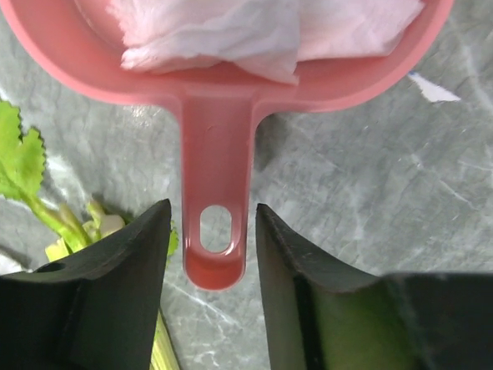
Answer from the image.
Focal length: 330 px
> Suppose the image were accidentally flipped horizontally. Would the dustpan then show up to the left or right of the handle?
right
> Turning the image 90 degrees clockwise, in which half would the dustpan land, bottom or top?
top
